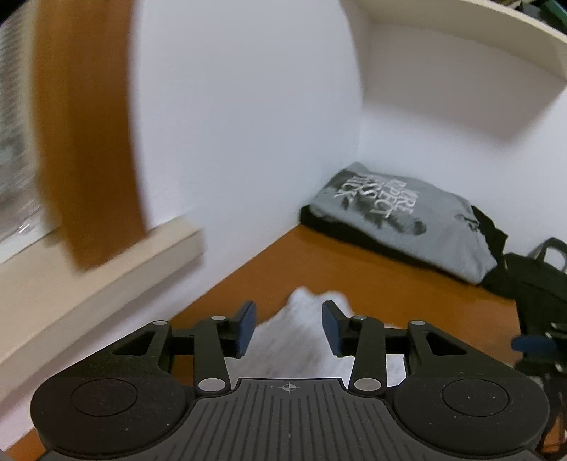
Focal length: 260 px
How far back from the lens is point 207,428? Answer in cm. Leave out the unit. 4
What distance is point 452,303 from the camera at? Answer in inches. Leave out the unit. 12
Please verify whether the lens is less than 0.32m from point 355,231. Nope
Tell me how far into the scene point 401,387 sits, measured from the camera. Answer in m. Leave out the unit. 0.05
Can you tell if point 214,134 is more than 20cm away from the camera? Yep
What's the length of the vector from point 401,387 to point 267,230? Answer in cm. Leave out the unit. 35
